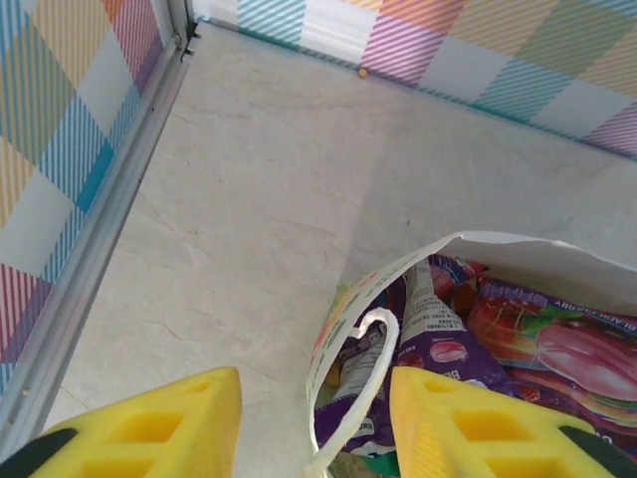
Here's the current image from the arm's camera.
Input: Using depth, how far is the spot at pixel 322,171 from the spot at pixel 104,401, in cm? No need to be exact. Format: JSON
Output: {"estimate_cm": 34}
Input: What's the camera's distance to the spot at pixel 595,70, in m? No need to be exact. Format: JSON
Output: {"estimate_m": 0.47}
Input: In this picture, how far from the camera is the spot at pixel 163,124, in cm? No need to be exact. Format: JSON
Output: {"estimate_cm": 47}
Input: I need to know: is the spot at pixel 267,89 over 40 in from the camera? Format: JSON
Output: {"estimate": false}
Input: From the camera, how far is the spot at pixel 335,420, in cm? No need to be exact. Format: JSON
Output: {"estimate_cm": 23}
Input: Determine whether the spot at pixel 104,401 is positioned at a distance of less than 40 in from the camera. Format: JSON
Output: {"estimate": true}
